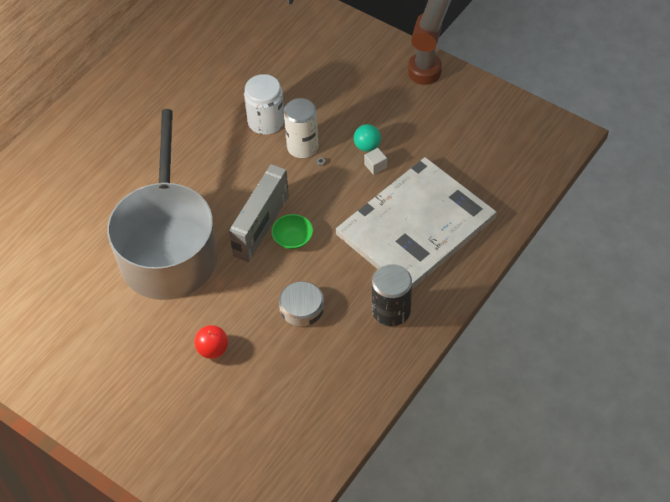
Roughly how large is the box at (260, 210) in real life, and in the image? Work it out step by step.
True span ≈ 19.8 cm
Endpoints: (232, 256), (285, 170)
Apparent span = √((285 - 232)² + (256 - 170)²) = 101 px
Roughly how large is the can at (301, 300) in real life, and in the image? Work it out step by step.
True span ≈ 8.8 cm
Endpoints: (301, 281), (301, 325)
Apparent span = 325 - 281 = 44 px
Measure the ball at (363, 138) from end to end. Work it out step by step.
True span ≈ 5.5 cm
Endpoints: (353, 138), (380, 138)
Apparent span = 380 - 353 = 27 px
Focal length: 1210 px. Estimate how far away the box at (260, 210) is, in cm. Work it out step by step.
Distance = focal length · true span / apparent span = 1210 · 19.8 / 101 = 237.2 cm
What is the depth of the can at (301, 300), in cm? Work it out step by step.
Distance = focal length · true span / apparent span = 1210 · 8.8 / 44 = 242.0 cm
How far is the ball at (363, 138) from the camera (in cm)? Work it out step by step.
Distance = focal length · true span / apparent span = 1210 · 5.5 / 27 = 246.5 cm
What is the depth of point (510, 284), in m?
3.43
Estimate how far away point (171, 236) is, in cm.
242.4
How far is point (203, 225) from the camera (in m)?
2.42
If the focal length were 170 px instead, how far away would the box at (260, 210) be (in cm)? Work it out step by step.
Distance = focal length · true span / apparent span = 170 · 19.8 / 101 = 33.3 cm
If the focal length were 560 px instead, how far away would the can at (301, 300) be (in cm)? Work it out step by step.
Distance = focal length · true span / apparent span = 560 · 8.8 / 44 = 112.0 cm
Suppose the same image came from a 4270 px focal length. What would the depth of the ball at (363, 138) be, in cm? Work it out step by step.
Distance = focal length · true span / apparent span = 4270 · 5.5 / 27 = 869.8 cm
